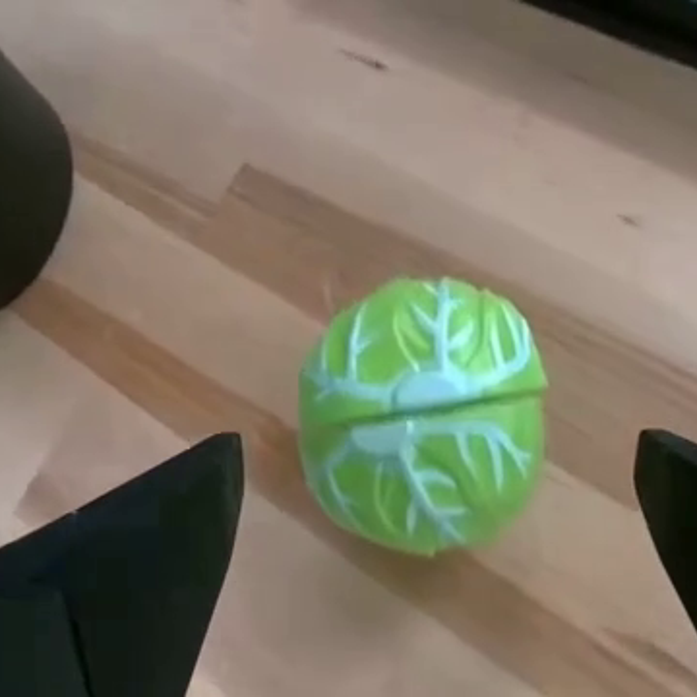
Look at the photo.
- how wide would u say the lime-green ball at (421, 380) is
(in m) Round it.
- 0.04m
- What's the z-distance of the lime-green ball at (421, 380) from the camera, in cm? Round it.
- 11cm
